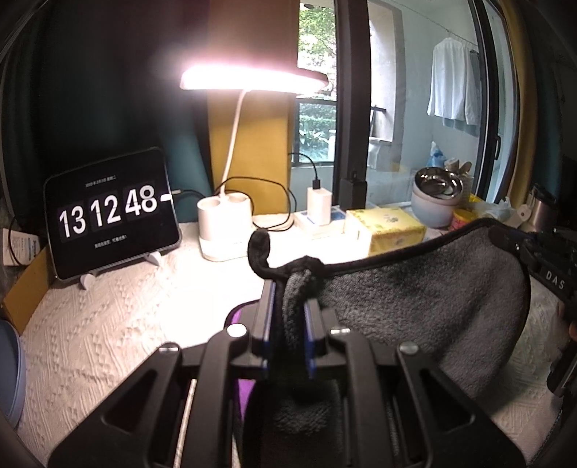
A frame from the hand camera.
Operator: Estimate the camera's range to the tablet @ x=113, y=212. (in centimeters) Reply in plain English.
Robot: The depth of the tablet @ x=113, y=212 is 28.1 centimeters.
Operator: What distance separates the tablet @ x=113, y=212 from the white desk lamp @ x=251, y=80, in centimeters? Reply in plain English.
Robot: A straight line from the tablet @ x=113, y=212 to the white desk lamp @ x=251, y=80 would be 29.3 centimeters long.
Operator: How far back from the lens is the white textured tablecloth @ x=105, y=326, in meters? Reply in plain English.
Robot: The depth of the white textured tablecloth @ x=105, y=326 is 0.190 meters.
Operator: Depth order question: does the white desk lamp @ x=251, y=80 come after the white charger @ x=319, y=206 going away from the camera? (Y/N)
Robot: N
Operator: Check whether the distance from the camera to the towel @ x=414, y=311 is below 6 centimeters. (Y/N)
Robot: N
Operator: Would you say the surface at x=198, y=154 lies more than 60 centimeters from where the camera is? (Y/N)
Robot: N
